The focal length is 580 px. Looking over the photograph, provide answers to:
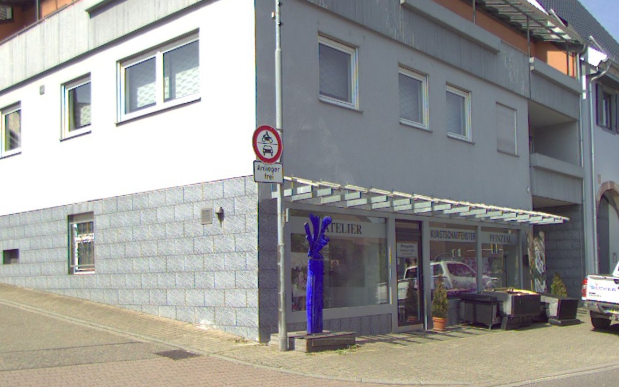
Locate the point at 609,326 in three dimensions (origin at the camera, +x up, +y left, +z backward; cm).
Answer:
(-298, -692, -1381)

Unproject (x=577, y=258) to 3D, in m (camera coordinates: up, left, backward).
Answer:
(-2.09, -8.73, -19.67)

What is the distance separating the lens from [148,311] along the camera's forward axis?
1085cm

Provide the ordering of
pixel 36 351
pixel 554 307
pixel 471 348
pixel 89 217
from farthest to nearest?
pixel 554 307, pixel 89 217, pixel 471 348, pixel 36 351

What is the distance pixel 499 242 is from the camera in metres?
17.0

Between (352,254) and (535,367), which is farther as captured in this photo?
(352,254)

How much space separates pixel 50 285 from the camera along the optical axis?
43.1ft

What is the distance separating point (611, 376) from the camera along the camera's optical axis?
803cm

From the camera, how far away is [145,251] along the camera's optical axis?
1114 centimetres

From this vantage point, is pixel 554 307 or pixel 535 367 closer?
pixel 535 367

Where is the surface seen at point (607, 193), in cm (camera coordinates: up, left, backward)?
(-7, -1103, -2265)

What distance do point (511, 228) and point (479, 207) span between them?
405cm

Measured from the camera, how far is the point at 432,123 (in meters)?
13.9

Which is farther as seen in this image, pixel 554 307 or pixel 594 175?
pixel 594 175

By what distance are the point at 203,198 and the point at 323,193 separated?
217 centimetres

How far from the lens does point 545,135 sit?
20798 millimetres

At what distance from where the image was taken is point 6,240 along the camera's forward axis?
14.4 metres

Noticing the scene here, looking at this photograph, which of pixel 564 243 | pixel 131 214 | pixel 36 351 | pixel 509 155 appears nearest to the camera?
pixel 36 351

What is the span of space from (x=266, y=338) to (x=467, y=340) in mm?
4025

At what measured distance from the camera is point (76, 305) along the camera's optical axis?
1114cm

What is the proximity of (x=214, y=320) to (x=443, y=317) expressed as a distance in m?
5.39

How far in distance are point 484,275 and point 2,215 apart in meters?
12.9

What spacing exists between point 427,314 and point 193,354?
6.48m
